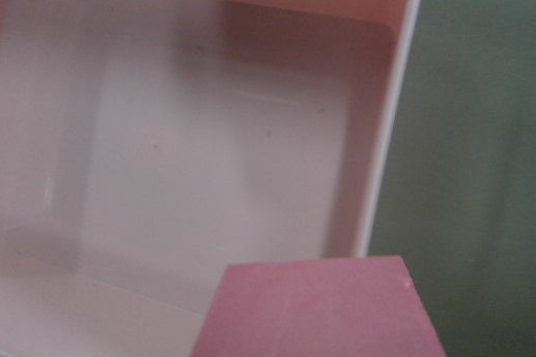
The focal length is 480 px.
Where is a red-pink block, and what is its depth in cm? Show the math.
Pixel: (327, 324)
Edge pixels: (205, 323), (430, 323)
Size in the image = 430 - 205 = 225 px
Real size ≈ 6.2 cm
Depth = focal length * real size / size in the image = 480 * 6.2 / 225 = 13.2 cm
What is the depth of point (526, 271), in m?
0.282
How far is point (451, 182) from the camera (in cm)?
29.1
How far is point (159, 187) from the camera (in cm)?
33.8
